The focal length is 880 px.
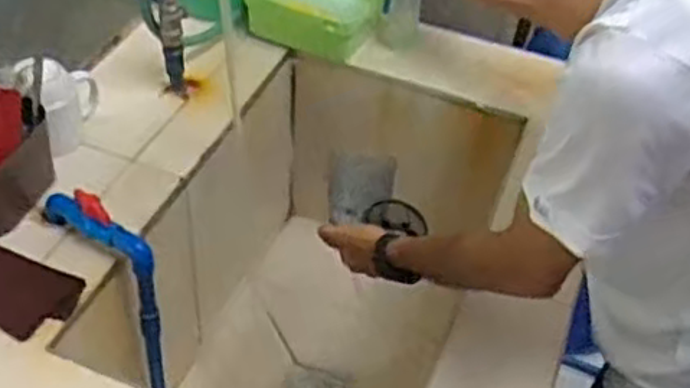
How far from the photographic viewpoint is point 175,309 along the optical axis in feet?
4.353

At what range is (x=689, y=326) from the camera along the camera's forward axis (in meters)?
0.881

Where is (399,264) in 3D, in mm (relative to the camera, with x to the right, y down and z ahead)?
(63, 82, 1015)

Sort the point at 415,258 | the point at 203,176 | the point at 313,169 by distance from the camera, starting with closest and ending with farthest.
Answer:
the point at 415,258 < the point at 203,176 < the point at 313,169

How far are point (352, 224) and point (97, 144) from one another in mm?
392

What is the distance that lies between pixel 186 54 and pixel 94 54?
14.1 centimetres

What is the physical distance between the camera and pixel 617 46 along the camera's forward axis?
2.139ft

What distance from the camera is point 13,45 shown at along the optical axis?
3.768ft

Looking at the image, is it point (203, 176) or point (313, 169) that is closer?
point (203, 176)

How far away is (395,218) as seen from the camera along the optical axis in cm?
109.8

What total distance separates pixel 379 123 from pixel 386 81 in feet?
0.242

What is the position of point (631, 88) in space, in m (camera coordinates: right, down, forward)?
(0.213, -0.078, 0.656)

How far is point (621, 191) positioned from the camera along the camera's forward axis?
2.294 ft

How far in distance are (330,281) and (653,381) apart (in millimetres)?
687

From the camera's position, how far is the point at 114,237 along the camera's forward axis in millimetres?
1031

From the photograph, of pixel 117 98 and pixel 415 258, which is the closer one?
pixel 415 258

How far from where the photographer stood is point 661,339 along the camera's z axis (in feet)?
3.013

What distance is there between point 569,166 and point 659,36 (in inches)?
4.74

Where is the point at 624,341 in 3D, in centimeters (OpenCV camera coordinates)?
(30.7, 16.2, 96.5)

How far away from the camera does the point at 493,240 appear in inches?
34.79

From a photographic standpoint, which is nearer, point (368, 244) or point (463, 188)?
point (368, 244)

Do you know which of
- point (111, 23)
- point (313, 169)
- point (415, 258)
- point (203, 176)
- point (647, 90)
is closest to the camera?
point (647, 90)

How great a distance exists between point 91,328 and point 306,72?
1.921 feet
